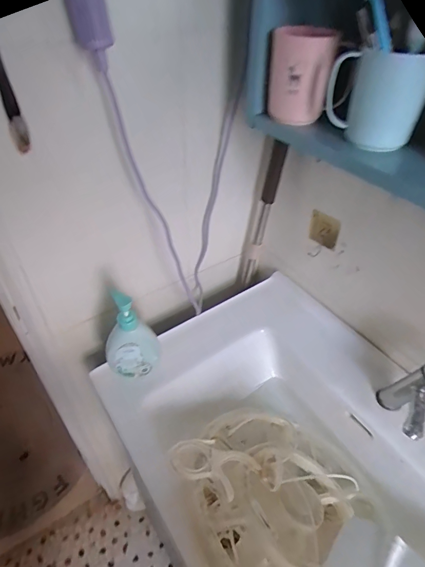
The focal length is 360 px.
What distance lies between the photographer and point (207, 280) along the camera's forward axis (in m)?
0.828

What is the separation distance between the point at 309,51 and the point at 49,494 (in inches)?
57.62

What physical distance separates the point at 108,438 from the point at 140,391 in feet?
1.511

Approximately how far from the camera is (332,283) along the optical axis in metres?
0.714

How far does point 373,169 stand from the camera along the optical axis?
0.458 meters

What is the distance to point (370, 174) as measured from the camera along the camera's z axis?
18.30 inches

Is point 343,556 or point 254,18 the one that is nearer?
point 343,556

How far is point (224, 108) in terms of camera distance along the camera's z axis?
579 mm

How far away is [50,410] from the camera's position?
4.789 ft

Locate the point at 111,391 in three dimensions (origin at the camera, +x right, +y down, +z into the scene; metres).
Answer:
(-0.188, 0.200, 0.671)

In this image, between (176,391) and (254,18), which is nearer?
(254,18)

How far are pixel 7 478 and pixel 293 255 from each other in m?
1.309

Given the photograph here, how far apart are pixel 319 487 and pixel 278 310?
334 mm

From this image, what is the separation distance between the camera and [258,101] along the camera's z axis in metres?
0.503

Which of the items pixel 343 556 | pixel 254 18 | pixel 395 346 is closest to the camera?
pixel 343 556

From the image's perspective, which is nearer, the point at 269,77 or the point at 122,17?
the point at 122,17

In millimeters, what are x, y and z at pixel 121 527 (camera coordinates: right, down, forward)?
(-299, 800, 1184)

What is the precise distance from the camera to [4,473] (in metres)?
1.310

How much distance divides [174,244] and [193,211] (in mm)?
80

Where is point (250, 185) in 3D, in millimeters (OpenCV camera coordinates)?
(75, -195, 720)

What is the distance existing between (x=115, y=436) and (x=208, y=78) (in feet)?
3.038

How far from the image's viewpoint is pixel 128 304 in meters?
0.541

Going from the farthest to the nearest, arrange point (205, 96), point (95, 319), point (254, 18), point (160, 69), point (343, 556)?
point (95, 319) → point (205, 96) → point (160, 69) → point (254, 18) → point (343, 556)
